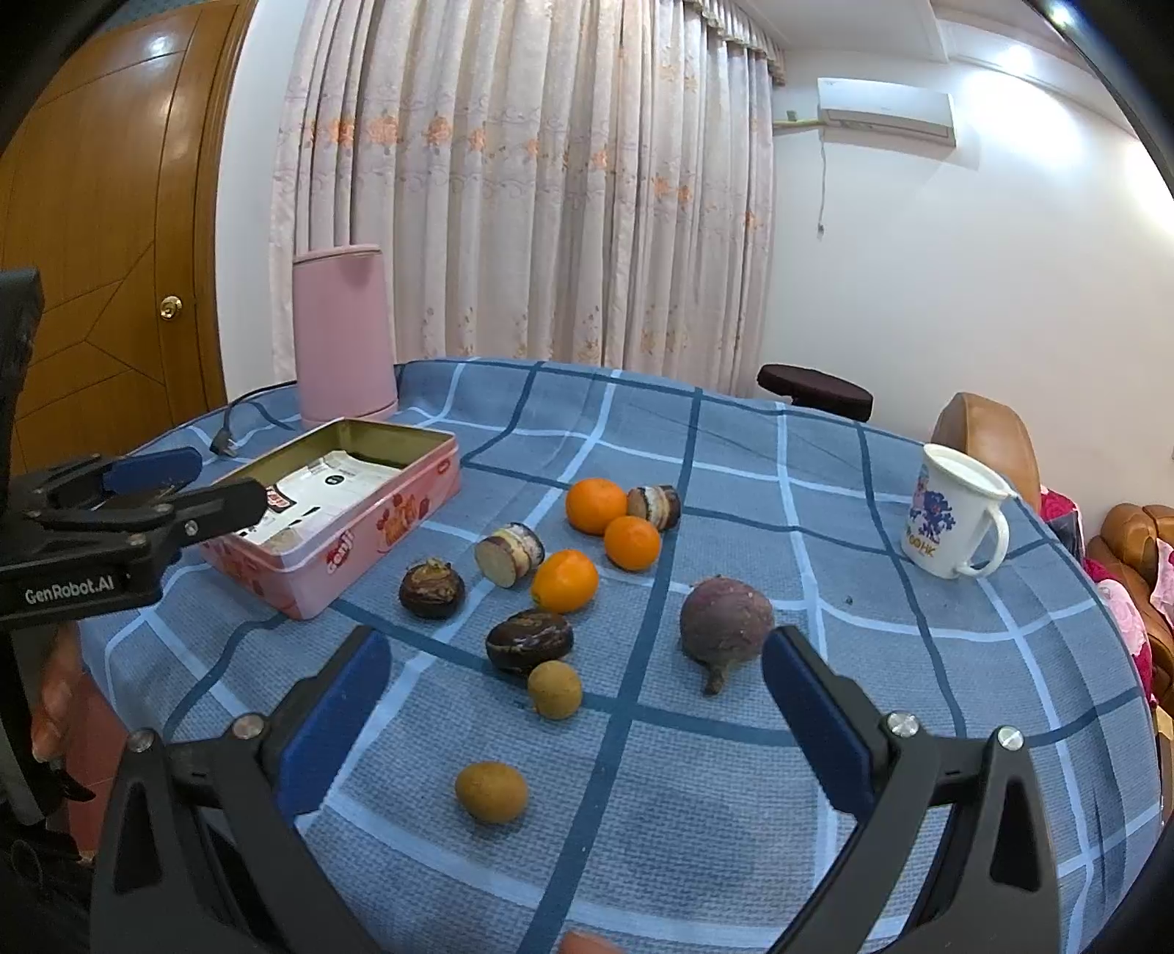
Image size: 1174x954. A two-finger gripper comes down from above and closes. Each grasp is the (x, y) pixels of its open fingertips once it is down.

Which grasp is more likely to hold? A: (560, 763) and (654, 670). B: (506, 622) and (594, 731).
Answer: B

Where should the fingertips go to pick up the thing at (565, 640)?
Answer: [[500, 701], [586, 642]]

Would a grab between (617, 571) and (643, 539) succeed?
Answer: Yes

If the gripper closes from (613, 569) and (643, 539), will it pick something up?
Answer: Yes

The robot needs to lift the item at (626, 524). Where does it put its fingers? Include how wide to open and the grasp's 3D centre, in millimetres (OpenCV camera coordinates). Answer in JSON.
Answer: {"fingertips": [[572, 549], [688, 554]], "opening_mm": 81, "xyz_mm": [39, 34, 306]}

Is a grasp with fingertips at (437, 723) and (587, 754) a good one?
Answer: No

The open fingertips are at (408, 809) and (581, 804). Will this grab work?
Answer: Yes

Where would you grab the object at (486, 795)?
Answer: [[433, 808], [553, 790]]

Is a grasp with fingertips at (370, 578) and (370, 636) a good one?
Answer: No

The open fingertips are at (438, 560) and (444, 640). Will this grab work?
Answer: Yes

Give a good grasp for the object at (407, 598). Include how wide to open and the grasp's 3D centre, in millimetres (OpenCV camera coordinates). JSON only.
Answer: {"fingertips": [[390, 600], [472, 583]], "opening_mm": 51, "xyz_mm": [-85, 54, 257]}

